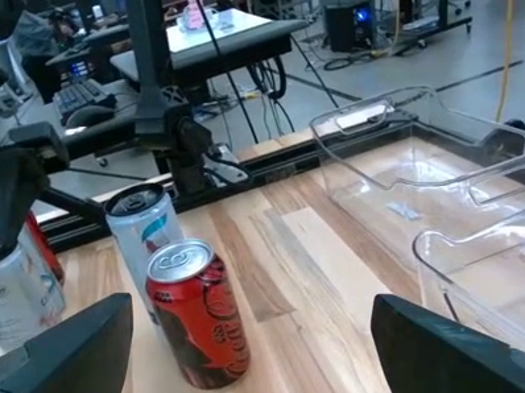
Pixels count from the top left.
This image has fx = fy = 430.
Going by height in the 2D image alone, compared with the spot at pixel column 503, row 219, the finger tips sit lower.
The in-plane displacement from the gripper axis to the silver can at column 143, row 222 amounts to 69 mm to the left and 54 mm down.
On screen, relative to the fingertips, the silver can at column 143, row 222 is higher.
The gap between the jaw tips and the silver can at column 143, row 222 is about 254 mm.
